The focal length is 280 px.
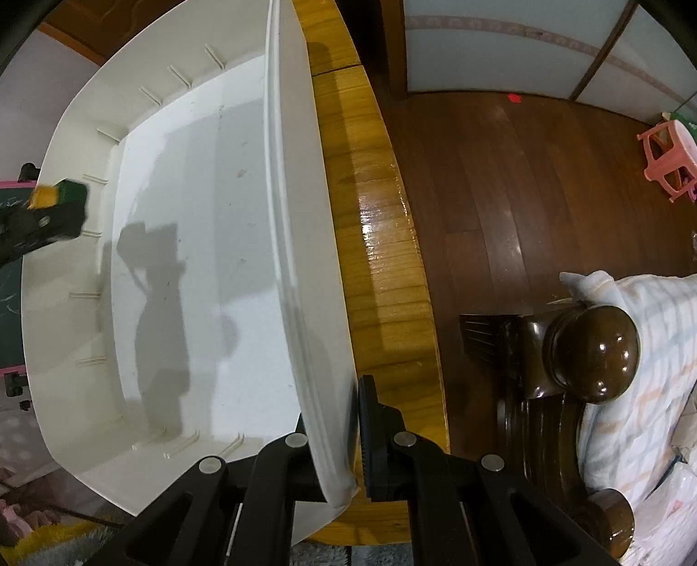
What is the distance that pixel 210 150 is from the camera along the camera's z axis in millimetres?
168

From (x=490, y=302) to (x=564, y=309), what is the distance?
45.9 centimetres

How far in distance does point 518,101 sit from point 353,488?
1222 mm

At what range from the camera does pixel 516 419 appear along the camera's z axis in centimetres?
44.1

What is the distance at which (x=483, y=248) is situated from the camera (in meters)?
0.750

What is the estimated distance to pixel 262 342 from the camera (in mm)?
147

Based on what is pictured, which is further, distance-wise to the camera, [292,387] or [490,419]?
[490,419]

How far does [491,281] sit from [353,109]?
718 mm

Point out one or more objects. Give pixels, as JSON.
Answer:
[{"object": "bed", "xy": [644, 354]}, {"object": "green bottle", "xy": [60, 194]}, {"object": "pink stool", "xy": [670, 157]}]

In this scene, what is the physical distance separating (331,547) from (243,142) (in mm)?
278

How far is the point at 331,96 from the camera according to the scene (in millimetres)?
154

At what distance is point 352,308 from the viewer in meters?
0.139

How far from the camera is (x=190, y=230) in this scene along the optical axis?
16.4 cm

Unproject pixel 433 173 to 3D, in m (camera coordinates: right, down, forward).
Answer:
(0.257, -0.342, 0.796)

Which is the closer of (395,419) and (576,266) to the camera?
(395,419)

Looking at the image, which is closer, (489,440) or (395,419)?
(395,419)

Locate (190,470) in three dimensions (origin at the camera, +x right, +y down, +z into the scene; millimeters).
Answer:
(-45, 51, 57)

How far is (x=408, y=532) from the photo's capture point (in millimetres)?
120
